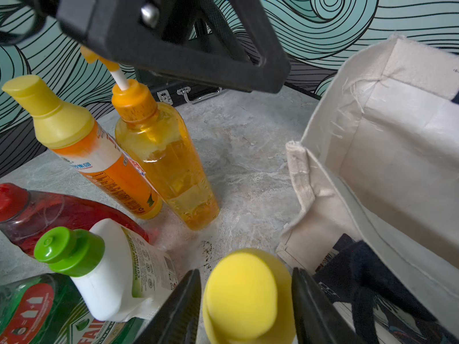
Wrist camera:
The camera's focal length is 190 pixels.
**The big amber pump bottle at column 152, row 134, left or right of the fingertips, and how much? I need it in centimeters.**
9.1 left

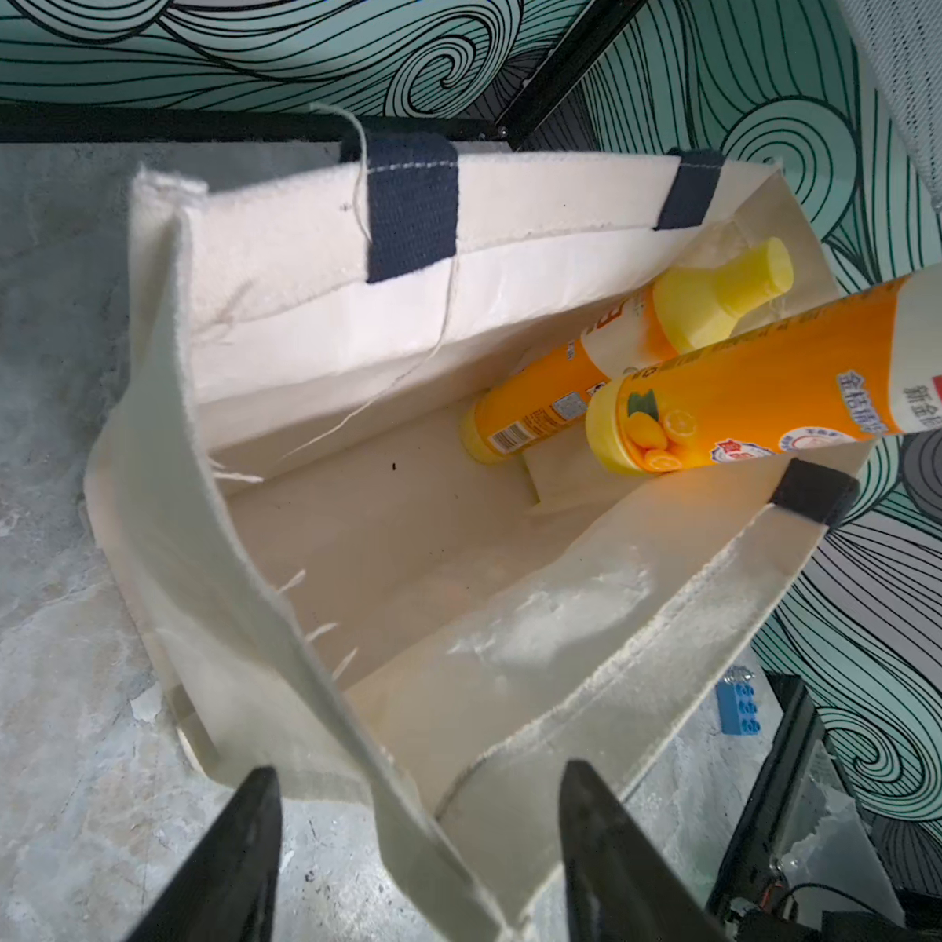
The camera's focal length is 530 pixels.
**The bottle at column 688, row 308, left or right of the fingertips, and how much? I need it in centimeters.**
14.6 right

